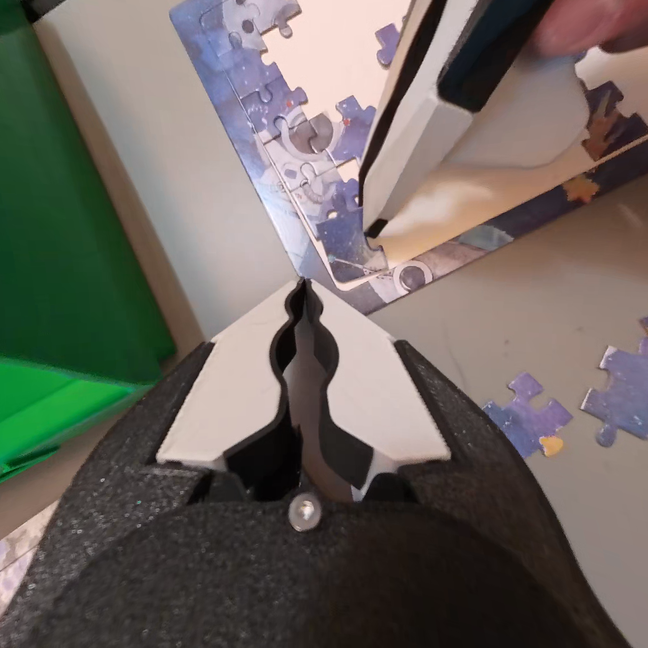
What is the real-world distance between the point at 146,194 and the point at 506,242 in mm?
194

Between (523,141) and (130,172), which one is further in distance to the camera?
(130,172)

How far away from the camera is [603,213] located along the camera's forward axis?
14.9 centimetres

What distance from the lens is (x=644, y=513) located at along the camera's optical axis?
14.0cm

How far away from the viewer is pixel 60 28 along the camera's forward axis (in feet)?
0.598

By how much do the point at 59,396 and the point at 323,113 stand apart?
0.592 ft

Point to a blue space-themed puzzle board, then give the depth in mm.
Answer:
(539, 222), 151 mm

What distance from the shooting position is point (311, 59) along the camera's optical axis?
0.167 meters

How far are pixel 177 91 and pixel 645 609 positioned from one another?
1.103 feet

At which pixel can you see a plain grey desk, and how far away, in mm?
(499, 342), 150 mm

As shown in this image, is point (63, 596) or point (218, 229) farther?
point (218, 229)

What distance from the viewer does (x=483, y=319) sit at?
0.151 meters

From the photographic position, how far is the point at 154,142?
0.171 meters

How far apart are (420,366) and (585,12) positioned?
9.5 centimetres

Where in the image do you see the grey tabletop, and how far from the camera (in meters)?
[539, 342], 0.148 meters

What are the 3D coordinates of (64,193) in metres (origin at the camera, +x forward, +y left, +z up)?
(0.126, 0.112, 0.057)

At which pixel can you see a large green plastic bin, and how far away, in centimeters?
[22, 182], 10.1 centimeters

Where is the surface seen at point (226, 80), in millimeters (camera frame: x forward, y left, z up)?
(170, 57, 142)

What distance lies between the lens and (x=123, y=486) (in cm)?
5.8

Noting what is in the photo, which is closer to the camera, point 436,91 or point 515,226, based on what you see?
point 436,91

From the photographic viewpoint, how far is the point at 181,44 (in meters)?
0.174
